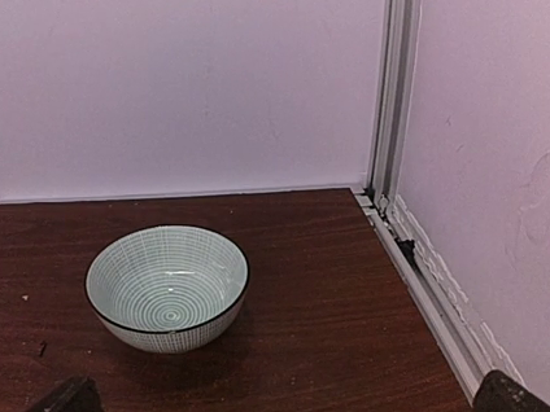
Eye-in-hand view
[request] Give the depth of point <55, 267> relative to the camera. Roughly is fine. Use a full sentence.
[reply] Relative to the camera, point <55, 267> sits at a depth of 0.37 metres.
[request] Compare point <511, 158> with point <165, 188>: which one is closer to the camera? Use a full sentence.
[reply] Between point <511, 158> and point <165, 188>, the lens is nearest to point <511, 158>.
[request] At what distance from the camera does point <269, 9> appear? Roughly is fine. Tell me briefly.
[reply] Point <269, 9> appears at a camera distance of 0.42 metres.
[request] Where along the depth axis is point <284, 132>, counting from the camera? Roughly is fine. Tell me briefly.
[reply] Along the camera's viewing axis, point <284, 132> is 0.49 metres out.
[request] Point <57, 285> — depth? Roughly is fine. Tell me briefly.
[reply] The photo places point <57, 285> at a depth of 0.35 metres.
